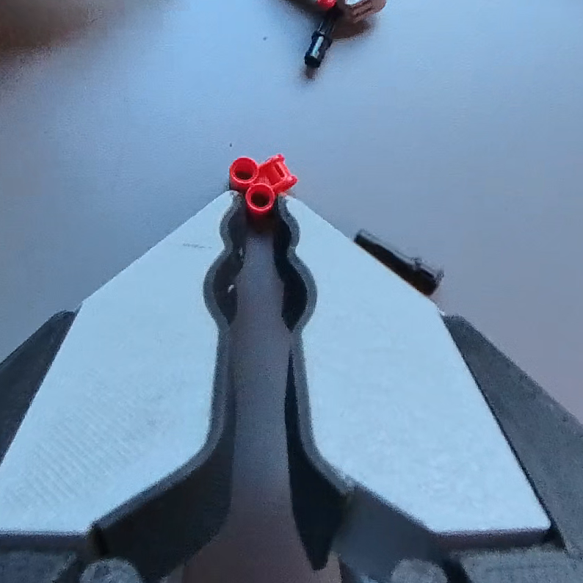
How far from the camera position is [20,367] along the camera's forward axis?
84 millimetres

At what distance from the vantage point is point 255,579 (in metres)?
0.140

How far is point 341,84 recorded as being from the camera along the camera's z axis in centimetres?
16.3

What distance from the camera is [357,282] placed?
0.343ft

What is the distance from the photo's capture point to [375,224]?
15.8cm

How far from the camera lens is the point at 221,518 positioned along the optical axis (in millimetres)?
77

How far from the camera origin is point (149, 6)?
0.157m

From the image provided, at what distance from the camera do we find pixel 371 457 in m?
0.074
